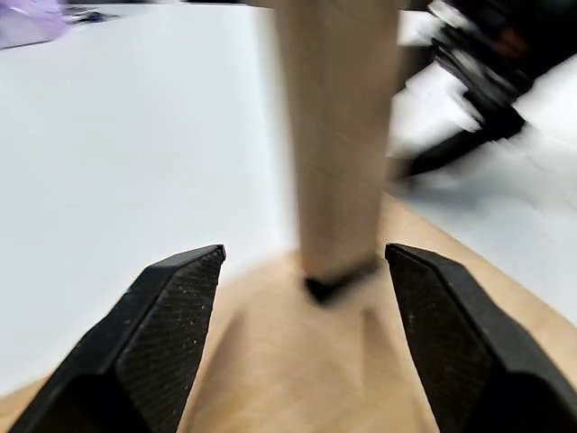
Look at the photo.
Question: Which sits further from the lens, the spot at pixel [334, 255] or the spot at pixel [528, 90]?
Answer: spot at pixel [528, 90]

Question: For this image, determine the depth of the spot at pixel [450, 301]. Report lengths in inches. Number only.
Answer: 2.4

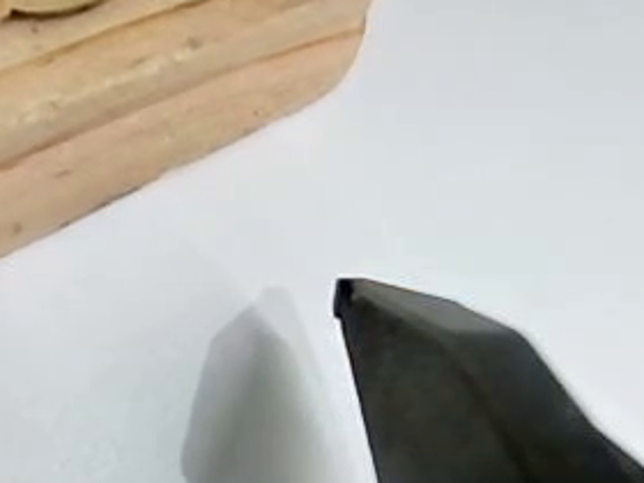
Question: Which sits further from the lens, the spot at pixel [104, 417] or the spot at pixel [281, 49]?
Answer: spot at pixel [281, 49]

Question: For this image, determine the depth of the spot at pixel [281, 125]. Report lengths in inches. Number only.
Answer: 5.1

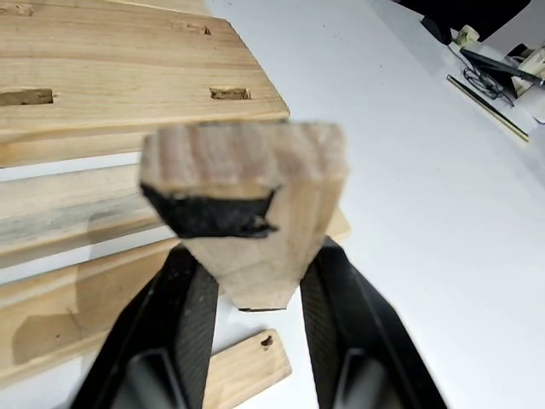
Question: Which sits further from the lens, the spot at pixel [84, 30] or the spot at pixel [32, 353]?
Answer: spot at pixel [84, 30]

Question: For this image, determine the depth of the spot at pixel [83, 371]. Report lengths in inches. Number only.
Answer: 4.3

